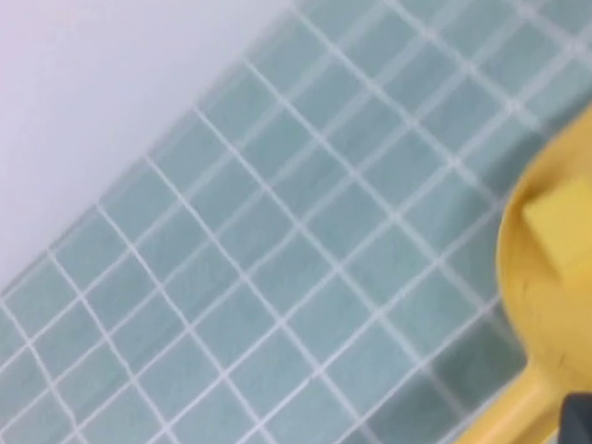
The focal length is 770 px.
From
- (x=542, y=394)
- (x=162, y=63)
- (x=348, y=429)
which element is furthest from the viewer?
(x=162, y=63)

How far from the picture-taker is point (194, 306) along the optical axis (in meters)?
0.50

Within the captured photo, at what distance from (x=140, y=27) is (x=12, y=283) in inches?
8.34

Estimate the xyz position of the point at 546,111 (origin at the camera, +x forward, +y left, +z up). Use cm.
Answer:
(46.3, -15.0, 6.6)

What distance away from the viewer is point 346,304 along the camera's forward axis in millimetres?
466

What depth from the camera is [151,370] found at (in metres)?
0.50

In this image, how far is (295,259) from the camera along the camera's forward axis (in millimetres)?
489

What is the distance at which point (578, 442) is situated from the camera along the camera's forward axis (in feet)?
0.33

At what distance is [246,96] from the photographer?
21.43 inches

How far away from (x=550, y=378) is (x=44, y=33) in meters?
0.33

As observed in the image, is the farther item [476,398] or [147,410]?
[147,410]

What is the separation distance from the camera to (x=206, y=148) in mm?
542

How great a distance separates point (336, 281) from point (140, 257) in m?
0.14

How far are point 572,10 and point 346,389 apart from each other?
27.0 cm

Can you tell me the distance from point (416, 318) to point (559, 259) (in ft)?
0.29

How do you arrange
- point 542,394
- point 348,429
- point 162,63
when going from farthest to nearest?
1. point 162,63
2. point 348,429
3. point 542,394

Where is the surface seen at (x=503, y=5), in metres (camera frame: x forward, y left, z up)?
(0.498, -0.132, 0.138)

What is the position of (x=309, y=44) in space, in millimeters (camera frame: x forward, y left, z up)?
(540, -9, 123)

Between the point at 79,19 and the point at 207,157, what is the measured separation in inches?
5.23

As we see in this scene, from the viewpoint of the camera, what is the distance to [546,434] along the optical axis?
1.259 ft

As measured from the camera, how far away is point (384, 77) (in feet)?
1.67

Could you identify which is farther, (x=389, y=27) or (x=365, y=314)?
(x=389, y=27)
